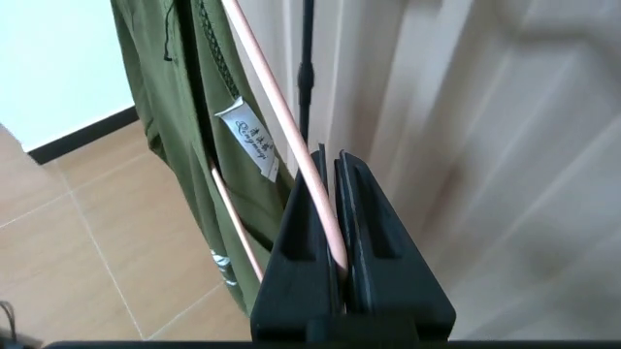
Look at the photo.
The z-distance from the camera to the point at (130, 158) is 163.1 centimeters.
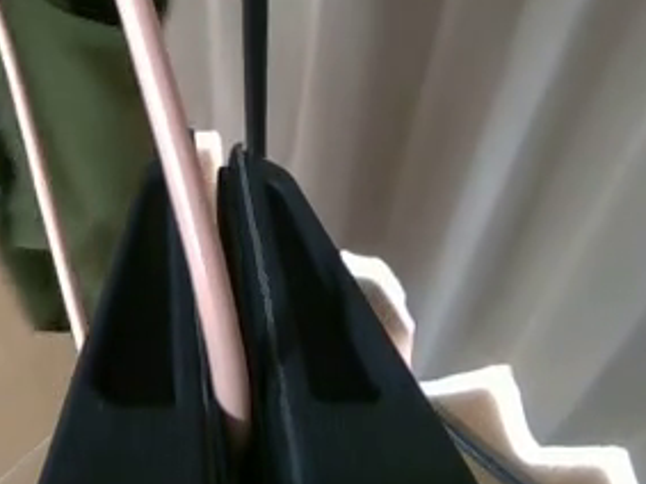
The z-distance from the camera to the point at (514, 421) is 120.0 centimeters.
